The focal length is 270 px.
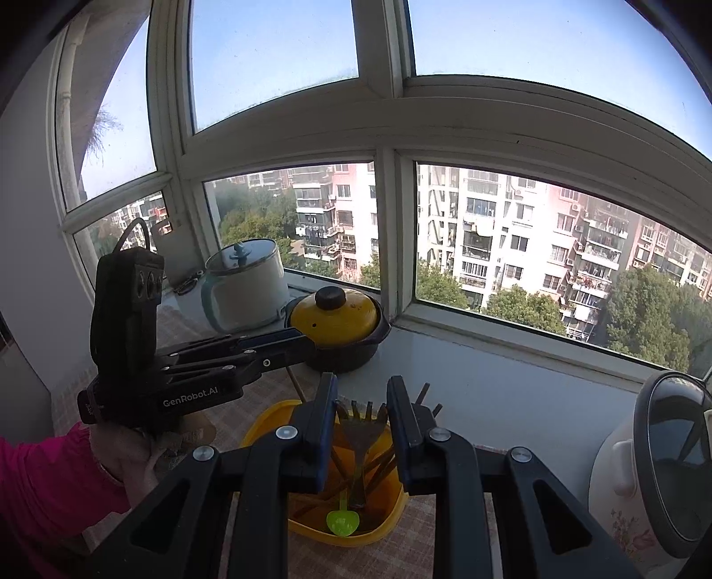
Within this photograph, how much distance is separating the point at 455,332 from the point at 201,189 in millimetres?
857

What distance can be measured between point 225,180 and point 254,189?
0.457 ft

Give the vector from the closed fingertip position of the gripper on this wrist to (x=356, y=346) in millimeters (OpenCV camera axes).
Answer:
(-4, 18, 278)

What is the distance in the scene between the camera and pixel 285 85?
39.5cm

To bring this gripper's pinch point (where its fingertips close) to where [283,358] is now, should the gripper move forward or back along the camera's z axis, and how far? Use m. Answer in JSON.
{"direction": "forward", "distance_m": 0.052}

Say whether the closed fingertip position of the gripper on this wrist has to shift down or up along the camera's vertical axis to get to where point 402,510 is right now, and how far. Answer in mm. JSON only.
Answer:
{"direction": "down", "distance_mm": 109}

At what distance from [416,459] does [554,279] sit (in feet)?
1.546

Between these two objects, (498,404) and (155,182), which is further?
(155,182)

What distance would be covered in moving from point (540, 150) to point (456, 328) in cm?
35.8

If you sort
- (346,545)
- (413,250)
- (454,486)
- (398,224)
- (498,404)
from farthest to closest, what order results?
(413,250) > (398,224) > (498,404) > (346,545) > (454,486)

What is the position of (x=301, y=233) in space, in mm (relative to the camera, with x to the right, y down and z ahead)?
(-138, -187, 641)

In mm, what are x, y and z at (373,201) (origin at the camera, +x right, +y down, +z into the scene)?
(28, -208, 500)

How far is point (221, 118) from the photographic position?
512 mm

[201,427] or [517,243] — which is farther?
[517,243]

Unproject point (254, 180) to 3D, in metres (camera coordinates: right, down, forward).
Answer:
(-0.270, -0.337, 0.620)

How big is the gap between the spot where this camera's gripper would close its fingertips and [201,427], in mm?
137

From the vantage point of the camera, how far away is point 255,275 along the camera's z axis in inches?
20.22

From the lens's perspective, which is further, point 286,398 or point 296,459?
point 286,398

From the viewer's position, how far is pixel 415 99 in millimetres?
296

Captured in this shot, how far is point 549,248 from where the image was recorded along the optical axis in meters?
0.371

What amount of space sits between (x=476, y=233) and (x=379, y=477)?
15.88 inches

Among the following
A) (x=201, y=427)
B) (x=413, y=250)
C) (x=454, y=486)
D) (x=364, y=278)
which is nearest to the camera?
(x=454, y=486)

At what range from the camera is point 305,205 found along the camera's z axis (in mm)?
587

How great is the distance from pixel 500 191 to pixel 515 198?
0.028 m

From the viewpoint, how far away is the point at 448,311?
541 millimetres

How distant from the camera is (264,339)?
204 mm

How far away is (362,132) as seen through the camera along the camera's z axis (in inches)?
14.50
